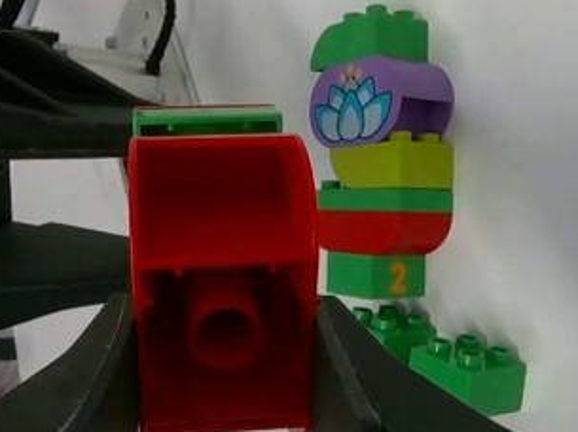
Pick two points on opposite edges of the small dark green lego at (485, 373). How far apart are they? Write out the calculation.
True size ≈ 3.9 cm
Edge pixels: (433, 340), (522, 397)
Size in pixels = sqrt((522 - 433)^2 + (397 - 340)^2) = 106 px
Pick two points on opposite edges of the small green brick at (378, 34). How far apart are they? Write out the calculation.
True size ≈ 5.0 cm
Edge pixels: (318, 40), (428, 30)
Size in pixels = sqrt((428 - 318)^2 + (40 - 30)^2) = 110 px
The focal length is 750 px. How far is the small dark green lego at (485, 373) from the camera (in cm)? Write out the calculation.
Depth = focal length * true size / size in pixels = 750 * 3.9 / 106 = 27.6 cm
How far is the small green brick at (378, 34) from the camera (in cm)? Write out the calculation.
Depth = focal length * true size / size in pixels = 750 * 5.0 / 110 = 34.1 cm
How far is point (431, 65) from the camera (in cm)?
32.8
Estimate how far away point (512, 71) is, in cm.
29.5
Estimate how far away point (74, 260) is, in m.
0.204
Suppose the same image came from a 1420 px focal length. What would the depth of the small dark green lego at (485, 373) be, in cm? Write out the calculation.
Depth = focal length * true size / size in pixels = 1420 * 3.9 / 106 = 52.2 cm
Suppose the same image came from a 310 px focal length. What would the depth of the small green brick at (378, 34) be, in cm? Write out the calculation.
Depth = focal length * true size / size in pixels = 310 * 5.0 / 110 = 14.1 cm
